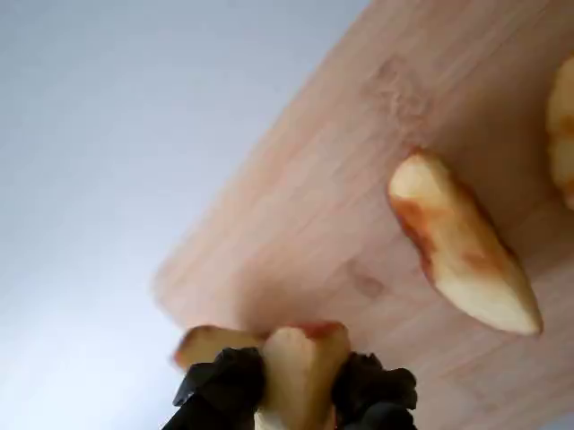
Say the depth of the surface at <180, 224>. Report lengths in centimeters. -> 18.8 cm
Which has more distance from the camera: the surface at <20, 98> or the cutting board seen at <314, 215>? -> The surface at <20, 98>
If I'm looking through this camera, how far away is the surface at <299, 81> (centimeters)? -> 14.4 cm
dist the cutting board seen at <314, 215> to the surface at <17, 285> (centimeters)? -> 25.0 cm
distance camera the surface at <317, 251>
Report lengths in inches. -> 6.3 in
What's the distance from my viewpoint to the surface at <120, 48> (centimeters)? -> 16.9 cm
